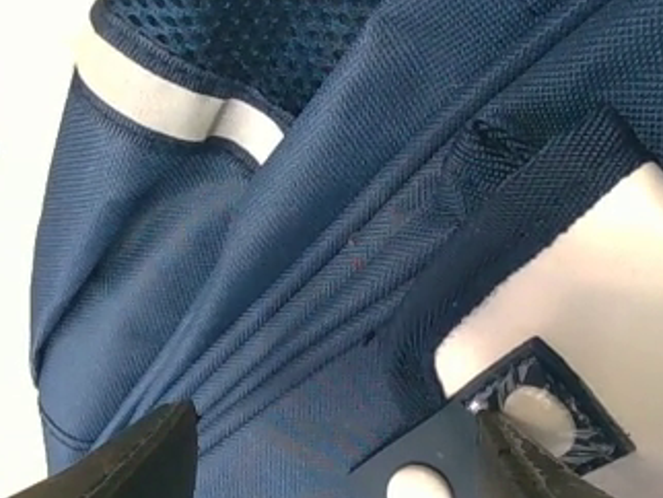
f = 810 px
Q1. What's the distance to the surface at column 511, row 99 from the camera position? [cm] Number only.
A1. 12.8

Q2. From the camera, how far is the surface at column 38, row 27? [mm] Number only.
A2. 250

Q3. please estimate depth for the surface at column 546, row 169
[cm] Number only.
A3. 12.7

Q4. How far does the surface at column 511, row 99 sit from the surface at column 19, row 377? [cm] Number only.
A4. 26.5

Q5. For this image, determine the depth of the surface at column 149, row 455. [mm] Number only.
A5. 117

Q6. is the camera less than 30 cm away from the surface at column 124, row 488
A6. Yes

